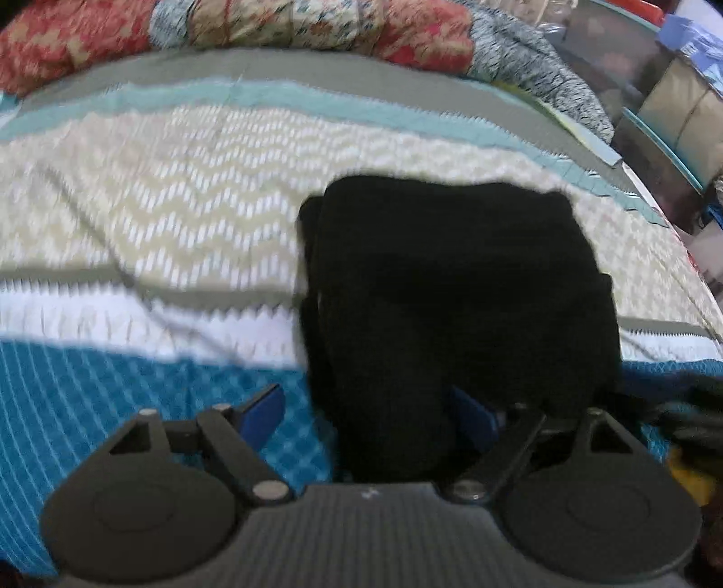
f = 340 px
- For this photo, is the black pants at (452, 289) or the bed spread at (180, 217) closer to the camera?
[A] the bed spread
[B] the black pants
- B
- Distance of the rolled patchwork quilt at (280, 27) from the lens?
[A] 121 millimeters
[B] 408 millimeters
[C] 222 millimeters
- B
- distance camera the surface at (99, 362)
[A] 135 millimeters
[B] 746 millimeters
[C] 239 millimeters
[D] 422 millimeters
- A
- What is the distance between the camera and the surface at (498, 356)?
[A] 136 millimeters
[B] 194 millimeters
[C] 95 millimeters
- A
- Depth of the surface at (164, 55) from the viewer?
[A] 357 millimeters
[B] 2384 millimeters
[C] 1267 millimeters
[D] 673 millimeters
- A
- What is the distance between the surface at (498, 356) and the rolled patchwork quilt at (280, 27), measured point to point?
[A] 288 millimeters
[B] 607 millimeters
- B
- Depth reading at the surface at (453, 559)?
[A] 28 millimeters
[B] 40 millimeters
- B
